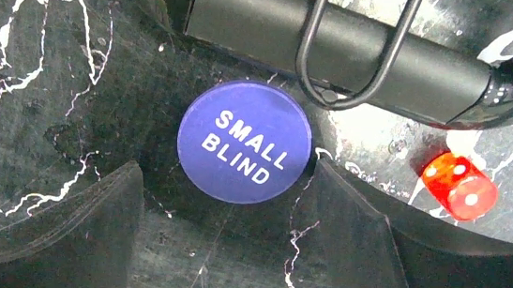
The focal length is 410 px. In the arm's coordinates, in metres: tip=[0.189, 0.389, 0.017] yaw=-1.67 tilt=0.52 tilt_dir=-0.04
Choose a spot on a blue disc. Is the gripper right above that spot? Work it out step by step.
Blue disc: pixel (246, 129)
Where the gripper would land: (212, 164)
Error right in the image ≈ 0.012 m
Error up in the image ≈ 0.018 m
Image right, in the arm's axes = (cos(yaw), sin(yaw)) = (cos(-1.67), sin(-1.67)) = (-0.099, -0.995)
Image up, in the arm's axes = (-sin(yaw), cos(yaw)) = (0.995, -0.099)
Move = error right × image right + error up × image up = 0.012 × (-0.099, -0.995) + 0.018 × (0.995, -0.099) = (0.017, -0.014) m
Target = tip + move = (0.189, 0.389) + (0.017, -0.014) = (0.206, 0.375) m
Distance to move = √(0.017² + (-0.014)²) = 0.022 m
Lined up (within 0.02 m)? 0.022 ≥ 0.02, so no
